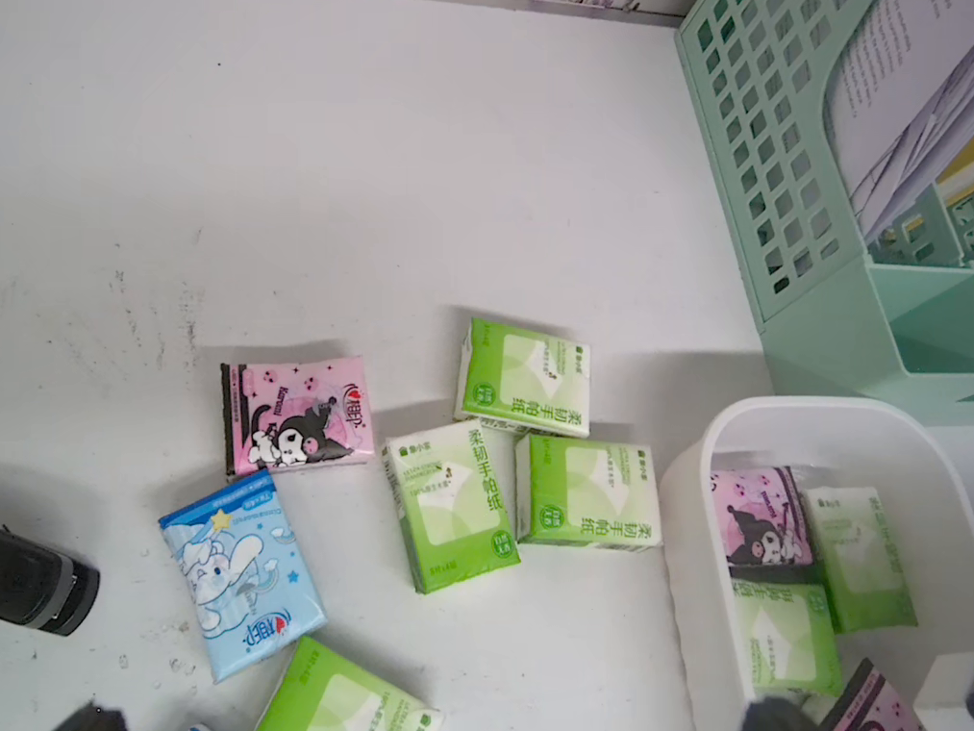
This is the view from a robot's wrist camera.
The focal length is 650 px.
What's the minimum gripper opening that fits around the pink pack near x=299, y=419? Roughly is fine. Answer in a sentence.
The pink pack near x=299, y=419 is roughly 5 cm across.

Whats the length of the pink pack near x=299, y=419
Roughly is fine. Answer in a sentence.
At full length, the pink pack near x=299, y=419 measures close to 7 cm.

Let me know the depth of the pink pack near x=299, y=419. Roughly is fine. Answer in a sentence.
Measured from the camera, the pink pack near x=299, y=419 is 32 cm away.

